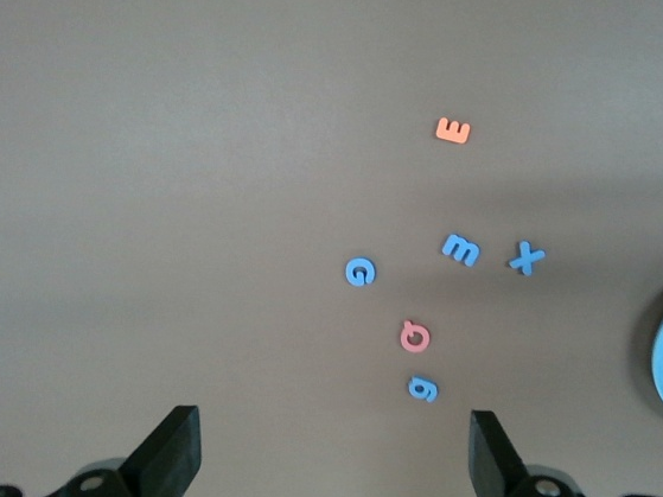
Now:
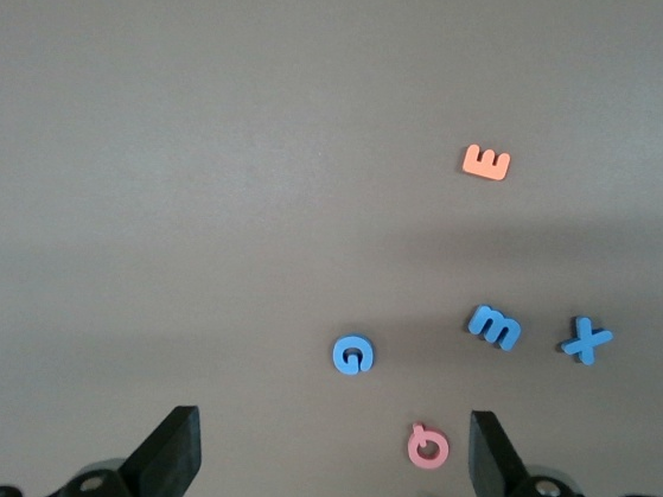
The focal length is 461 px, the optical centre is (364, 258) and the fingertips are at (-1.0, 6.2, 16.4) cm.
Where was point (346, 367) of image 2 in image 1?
[355, 280]
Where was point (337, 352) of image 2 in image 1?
[348, 270]
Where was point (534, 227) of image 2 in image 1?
[488, 177]
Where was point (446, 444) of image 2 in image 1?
[428, 334]
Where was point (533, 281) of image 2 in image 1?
[488, 216]
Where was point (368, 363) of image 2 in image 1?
[371, 277]
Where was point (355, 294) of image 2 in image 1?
[360, 228]
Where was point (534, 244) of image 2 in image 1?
[488, 189]
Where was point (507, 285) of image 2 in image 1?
[469, 219]
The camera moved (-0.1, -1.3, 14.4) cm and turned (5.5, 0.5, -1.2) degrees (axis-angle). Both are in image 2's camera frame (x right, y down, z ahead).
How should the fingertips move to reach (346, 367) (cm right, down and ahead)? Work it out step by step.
In image 1: (355, 280)
Lens distortion: small
With the camera's turn undone = (355, 280) rotated by (-5.5, -0.5, 1.2) degrees = (350, 324)
Shift in y = 324 − 367 = -43 px
Pixels from centre = 324 − 258 = 66 px
Depth = (focal length × move down − pixels from centre × move ahead) ÷ shift = (461 × (-1.3) − 66 × 14.4) ÷ (-43) = (-599.3 − 950.4) ÷ (-43) = -1549.7 ÷ (-43) = 36.0 cm
Right of the camera = (x − centre x) × depth ÷ focal length = (346 − 364) × 36.0 ÷ 461 = -1.4 cm
Down from the camera = (y − centre y) × depth ÷ focal length = (367 − 258) × 36.0 ÷ 461 = 8.5 cm
From the fingertips = (right, down, depth) − fingertips = (-1.4, 8.5, 36.0) − (-1.0, 6.2, 16.4) = (-0.4, 2.3, 19.6) cm
Between the fingers? no
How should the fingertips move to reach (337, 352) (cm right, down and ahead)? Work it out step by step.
In image 1: (348, 270)
Lens distortion: small
With the camera's turn undone = (348, 270) rotated by (-5.5, -0.5, 1.2) degrees = (343, 314)
Shift in y = 314 − 352 = -38 px
Pixels from centre = 314 − 258 = 56 px
Depth = (focal length × move down − pixels from centre × move ahead) ÷ shift = (461 × (-1.3) − 56 × 14.4) ÷ (-38) = (-599.3 − 806.4) ÷ (-38) = -1405.7 ÷ (-38) = 37.0 cm
Right of the camera = (x − centre x) × depth ÷ focal length = (337 − 364) × 37.0 ÷ 461 = -2.2 cm
Down from the camera = (y − centre y) × depth ÷ focal length = (352 − 258) × 37.0 ÷ 461 = 7.5 cm
From the fingertips = (right, down, depth) − fingertips = (-2.2, 7.5, 37.0) − (-1.0, 6.2, 16.4) = (-1.2, 1.3, 20.6) cm
Between the fingers? no
